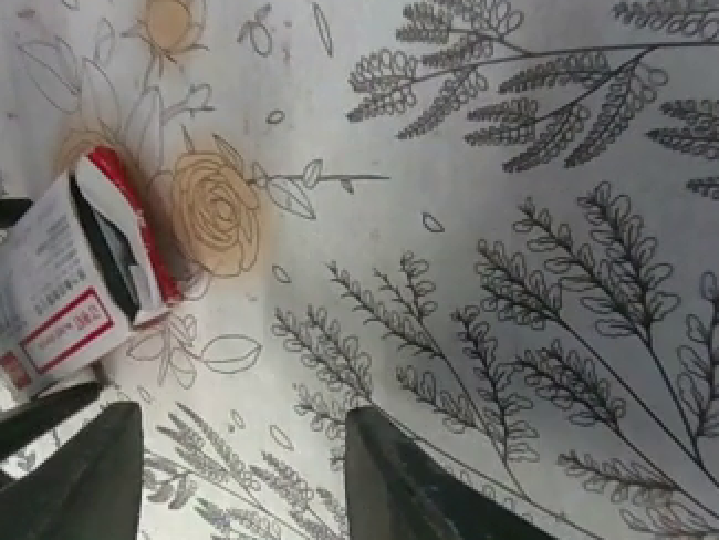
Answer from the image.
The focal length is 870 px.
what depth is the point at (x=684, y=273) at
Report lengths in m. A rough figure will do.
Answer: 0.12 m.
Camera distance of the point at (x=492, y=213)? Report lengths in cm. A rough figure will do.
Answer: 13 cm.
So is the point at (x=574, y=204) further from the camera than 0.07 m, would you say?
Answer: Yes.
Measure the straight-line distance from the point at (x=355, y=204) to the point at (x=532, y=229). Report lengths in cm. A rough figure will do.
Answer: 3 cm.
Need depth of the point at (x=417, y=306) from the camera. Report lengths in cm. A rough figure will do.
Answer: 15 cm.
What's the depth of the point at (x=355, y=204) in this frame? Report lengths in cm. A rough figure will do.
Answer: 15 cm.
